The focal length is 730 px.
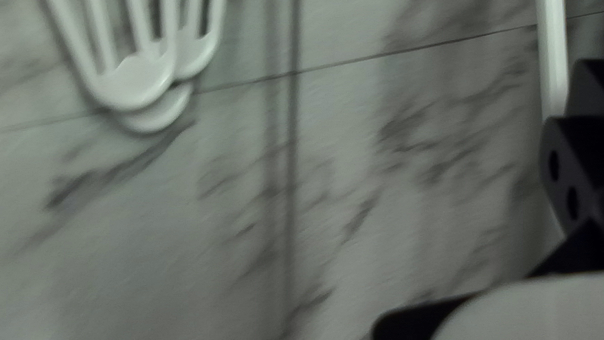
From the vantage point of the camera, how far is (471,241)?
502 mm

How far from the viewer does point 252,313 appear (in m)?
0.371

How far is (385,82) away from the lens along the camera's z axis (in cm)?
39.2

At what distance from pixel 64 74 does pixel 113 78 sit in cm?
2.0

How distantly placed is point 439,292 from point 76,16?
1.044 feet

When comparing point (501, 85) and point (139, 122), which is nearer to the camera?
point (139, 122)

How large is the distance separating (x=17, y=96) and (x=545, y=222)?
43.3 centimetres

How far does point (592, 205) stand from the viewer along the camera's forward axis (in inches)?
4.57

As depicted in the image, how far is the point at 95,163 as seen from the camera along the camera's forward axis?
0.286m

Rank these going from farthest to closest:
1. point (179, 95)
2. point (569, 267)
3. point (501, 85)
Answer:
point (501, 85)
point (179, 95)
point (569, 267)

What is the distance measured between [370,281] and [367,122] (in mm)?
100

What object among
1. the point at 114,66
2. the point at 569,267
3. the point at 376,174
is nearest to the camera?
the point at 569,267

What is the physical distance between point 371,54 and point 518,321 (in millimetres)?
313

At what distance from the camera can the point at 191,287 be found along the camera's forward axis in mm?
338

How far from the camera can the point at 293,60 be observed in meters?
0.341

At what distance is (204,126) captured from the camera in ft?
1.041

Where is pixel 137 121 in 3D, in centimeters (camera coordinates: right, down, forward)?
(-6.6, -2.0, 29.4)

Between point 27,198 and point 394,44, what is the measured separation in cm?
20.6

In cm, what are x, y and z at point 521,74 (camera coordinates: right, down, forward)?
(14.9, -6.5, 48.8)

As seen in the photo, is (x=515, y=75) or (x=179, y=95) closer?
(x=179, y=95)

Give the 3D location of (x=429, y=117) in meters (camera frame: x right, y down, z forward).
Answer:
(0.075, -0.031, 0.428)

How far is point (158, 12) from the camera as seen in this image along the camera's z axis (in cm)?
28.4

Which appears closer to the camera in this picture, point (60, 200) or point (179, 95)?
point (60, 200)
